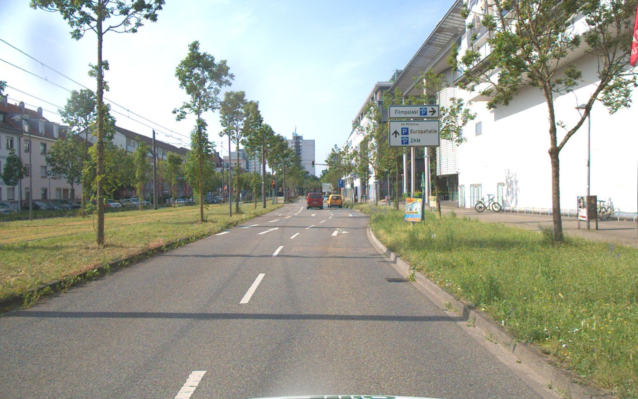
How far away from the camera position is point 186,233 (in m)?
18.8

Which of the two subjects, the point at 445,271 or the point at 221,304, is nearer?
the point at 221,304

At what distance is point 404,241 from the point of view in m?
14.7

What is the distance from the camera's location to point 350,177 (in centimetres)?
7549

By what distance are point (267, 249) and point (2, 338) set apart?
31.8ft

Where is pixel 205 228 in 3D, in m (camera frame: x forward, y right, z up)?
(21.52, -4.78, -1.23)

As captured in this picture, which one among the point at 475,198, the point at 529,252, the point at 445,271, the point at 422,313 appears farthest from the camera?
the point at 475,198

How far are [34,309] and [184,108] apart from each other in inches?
768

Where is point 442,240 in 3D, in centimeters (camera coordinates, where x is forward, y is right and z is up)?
(1502, 330, -119)

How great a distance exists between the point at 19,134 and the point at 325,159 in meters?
40.7

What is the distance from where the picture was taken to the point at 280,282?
31.4ft

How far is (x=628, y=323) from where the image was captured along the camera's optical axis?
211 inches

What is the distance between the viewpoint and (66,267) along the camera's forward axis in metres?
9.88

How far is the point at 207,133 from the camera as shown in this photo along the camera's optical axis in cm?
2682

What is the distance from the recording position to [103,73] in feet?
45.2

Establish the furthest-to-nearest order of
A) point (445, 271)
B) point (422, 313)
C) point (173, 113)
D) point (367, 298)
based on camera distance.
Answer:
point (173, 113)
point (445, 271)
point (367, 298)
point (422, 313)

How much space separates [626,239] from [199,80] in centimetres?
2020

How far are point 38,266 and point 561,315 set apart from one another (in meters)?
9.06

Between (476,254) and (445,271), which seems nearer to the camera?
(445,271)

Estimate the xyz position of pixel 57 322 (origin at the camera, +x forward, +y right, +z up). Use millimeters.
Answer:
(6574, -3270, -1467)

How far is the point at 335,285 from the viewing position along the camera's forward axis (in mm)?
9315

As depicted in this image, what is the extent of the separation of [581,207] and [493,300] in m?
16.3

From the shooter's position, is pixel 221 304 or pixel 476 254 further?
pixel 476 254
